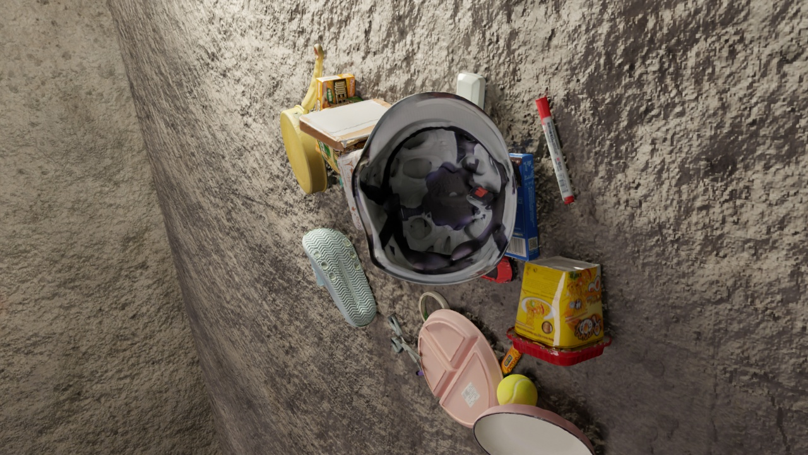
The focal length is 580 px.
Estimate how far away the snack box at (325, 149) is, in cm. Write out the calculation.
Edges: (363, 100), (326, 165)
Real span ≈ 14.4 cm
Apparent span = sqrt((363 - 326)^2 + (165 - 100)^2) = 75 px
Depth = focal length * real span / apparent span = 580 * 14.4 / 75 = 111.4 cm
